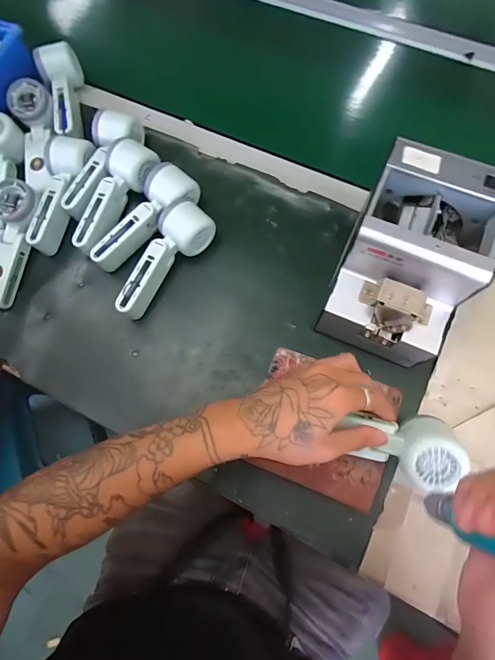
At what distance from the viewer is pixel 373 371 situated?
0.442m

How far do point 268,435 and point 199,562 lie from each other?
0.322 metres

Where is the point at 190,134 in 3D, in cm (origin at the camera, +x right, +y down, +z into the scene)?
(-8.9, -30.6, 56.0)

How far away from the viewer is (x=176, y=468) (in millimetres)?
307

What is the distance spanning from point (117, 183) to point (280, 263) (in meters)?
0.245

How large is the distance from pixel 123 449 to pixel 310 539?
231mm

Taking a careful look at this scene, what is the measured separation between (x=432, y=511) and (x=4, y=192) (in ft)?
1.974

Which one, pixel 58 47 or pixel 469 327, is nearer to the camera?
pixel 469 327

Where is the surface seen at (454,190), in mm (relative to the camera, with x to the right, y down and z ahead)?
(205, -138, 355)

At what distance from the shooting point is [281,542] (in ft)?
1.789

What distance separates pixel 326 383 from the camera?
31.1 centimetres

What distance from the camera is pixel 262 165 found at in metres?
0.528

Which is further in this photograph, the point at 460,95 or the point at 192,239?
the point at 460,95

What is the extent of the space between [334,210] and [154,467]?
1.303 ft

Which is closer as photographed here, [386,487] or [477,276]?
[477,276]

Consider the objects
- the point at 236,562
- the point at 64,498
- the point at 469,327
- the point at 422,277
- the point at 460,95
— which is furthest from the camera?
the point at 460,95

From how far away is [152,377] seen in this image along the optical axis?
45.6cm

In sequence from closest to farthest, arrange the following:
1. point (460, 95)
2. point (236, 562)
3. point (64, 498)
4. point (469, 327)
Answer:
point (64, 498) < point (469, 327) < point (236, 562) < point (460, 95)

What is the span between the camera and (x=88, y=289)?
1.619 feet

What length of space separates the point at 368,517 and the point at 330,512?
0.131 ft

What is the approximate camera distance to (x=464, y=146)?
116.1 centimetres

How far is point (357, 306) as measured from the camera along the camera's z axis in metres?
0.382

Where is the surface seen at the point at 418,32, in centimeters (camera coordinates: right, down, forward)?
(29.8, -51.9, 62.3)
